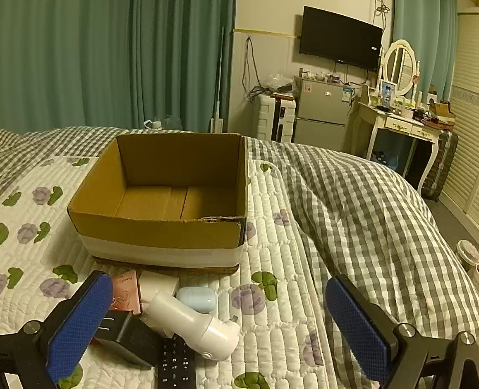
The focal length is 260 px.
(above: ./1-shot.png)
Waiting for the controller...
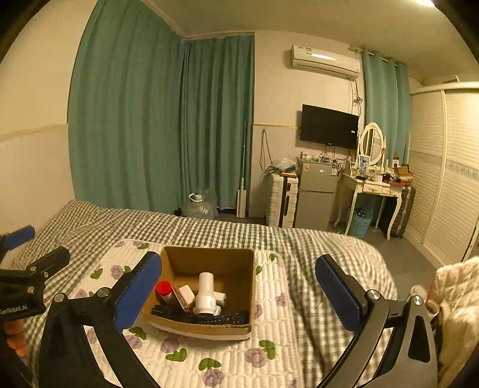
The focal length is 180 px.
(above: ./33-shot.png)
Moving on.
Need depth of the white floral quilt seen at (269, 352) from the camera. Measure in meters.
0.265
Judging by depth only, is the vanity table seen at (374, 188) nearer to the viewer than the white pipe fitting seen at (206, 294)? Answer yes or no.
no
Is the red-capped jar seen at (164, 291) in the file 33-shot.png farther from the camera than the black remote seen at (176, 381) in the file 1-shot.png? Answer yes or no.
yes
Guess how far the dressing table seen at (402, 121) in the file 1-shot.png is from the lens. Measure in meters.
1.623
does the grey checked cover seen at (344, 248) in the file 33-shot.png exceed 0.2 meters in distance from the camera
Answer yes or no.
yes
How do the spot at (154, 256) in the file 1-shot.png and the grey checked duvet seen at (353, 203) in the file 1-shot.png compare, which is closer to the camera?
spot at (154, 256) in the file 1-shot.png
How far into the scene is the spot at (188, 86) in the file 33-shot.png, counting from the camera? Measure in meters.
1.983
